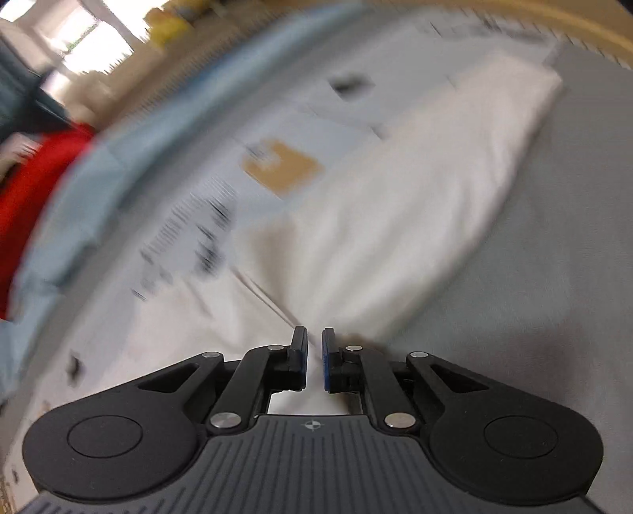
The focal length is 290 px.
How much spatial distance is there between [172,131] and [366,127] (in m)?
0.403

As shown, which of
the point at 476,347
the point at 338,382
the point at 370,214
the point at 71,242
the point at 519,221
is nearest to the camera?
the point at 338,382

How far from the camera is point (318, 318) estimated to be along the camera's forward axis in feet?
0.673

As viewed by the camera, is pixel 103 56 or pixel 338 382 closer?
pixel 338 382

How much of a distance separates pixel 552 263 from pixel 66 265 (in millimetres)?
779

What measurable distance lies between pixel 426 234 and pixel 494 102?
20.1 centimetres

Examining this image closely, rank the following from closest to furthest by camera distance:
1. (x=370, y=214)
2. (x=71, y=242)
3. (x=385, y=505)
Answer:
(x=385, y=505)
(x=370, y=214)
(x=71, y=242)

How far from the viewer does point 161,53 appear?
785 millimetres

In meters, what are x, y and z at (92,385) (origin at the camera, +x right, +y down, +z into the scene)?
(-0.312, 0.169, 0.306)

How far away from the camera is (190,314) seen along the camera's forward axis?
27.5cm

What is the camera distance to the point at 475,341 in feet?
0.545

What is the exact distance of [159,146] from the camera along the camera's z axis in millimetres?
485

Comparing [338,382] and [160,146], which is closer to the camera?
[338,382]

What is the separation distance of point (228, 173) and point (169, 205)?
11.7 centimetres

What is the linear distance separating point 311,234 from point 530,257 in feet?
0.597

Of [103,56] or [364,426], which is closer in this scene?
[364,426]

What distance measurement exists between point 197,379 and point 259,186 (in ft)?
0.937

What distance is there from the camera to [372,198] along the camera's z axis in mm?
255

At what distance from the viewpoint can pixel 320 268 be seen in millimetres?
229

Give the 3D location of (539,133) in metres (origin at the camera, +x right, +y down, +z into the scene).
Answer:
(0.226, -0.132, 0.210)

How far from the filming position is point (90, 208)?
1.581 feet

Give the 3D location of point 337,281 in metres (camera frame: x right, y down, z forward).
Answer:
(0.018, 0.012, 0.224)

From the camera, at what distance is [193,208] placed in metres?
0.370
